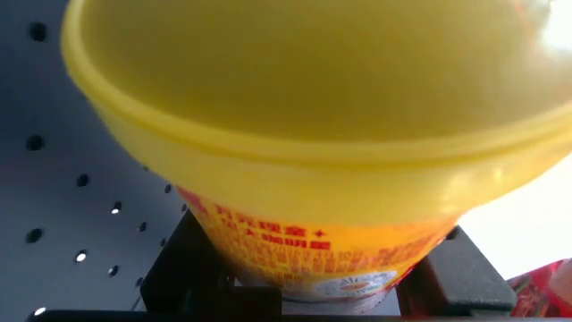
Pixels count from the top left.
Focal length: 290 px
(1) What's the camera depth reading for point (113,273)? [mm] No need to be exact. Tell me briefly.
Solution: Estimated at 154 millimetres.
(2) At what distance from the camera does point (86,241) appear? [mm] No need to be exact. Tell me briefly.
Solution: Roughly 132 millimetres.
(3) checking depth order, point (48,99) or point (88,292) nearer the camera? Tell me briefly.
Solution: Going with point (48,99).
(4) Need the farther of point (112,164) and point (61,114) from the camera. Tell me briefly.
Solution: Looks like point (112,164).
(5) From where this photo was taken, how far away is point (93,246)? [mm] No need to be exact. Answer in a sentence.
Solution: It's about 137 millimetres away.
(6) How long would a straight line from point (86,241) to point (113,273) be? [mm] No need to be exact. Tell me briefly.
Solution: Roughly 31 millimetres.
